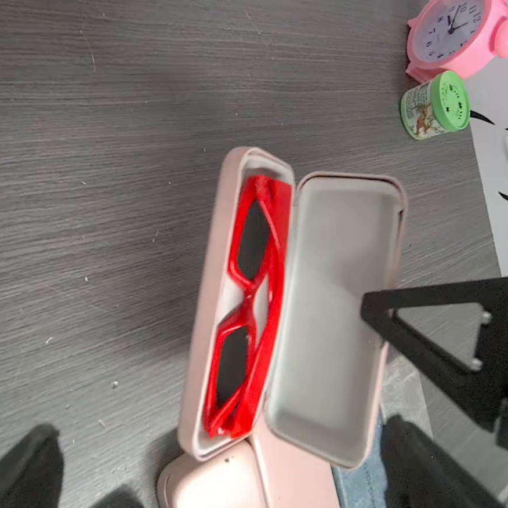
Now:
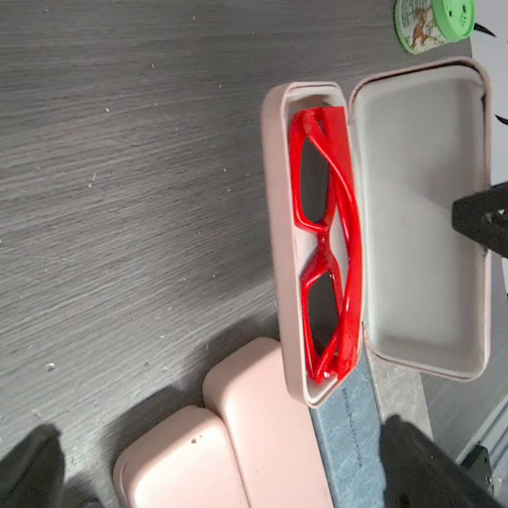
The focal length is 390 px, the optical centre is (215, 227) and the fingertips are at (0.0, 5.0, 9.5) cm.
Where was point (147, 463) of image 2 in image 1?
[186, 477]
